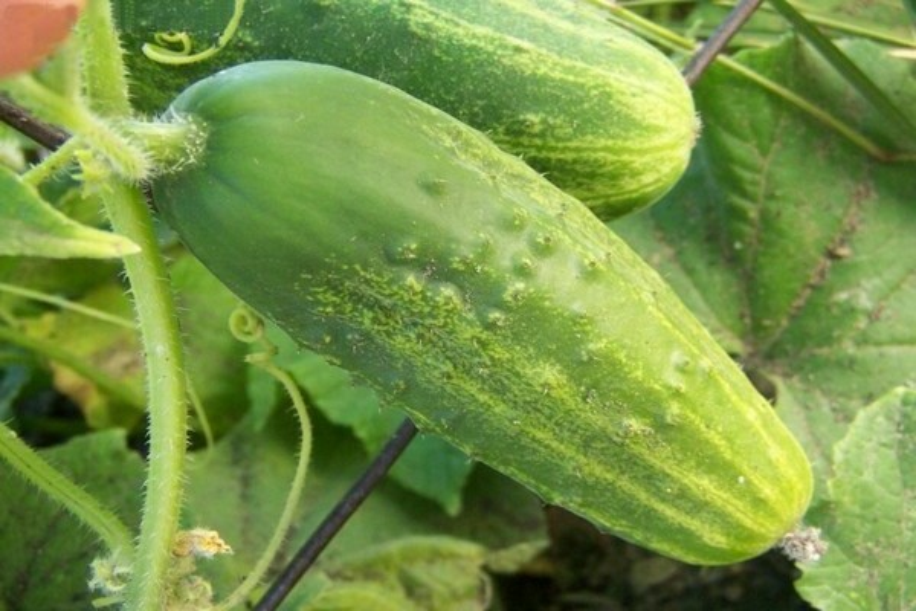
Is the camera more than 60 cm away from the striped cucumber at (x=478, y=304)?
No.
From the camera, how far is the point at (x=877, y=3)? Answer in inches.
Around 16.6 in.
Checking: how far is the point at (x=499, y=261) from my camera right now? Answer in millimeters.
It's about 301 mm away.
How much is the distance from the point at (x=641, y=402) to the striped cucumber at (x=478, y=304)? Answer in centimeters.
Around 3.3 cm, point to point.
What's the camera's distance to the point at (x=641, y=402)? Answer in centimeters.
Somewhere near 30.9 cm.
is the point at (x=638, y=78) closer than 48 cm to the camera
Yes.
